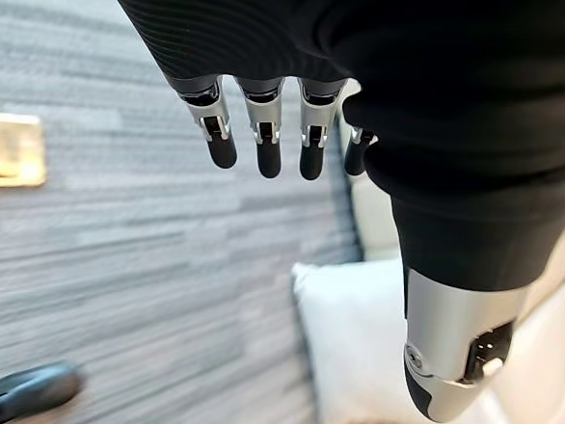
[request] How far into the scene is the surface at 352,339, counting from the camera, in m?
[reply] 0.646 metres
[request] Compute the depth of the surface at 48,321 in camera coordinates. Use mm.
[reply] 494 millimetres
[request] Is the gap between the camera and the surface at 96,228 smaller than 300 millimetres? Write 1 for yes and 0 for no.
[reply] 0
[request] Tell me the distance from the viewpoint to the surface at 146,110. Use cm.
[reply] 64.1 centimetres
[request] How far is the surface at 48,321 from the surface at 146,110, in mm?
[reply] 426 millimetres
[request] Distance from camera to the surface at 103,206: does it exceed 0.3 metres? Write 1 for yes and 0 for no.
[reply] 1
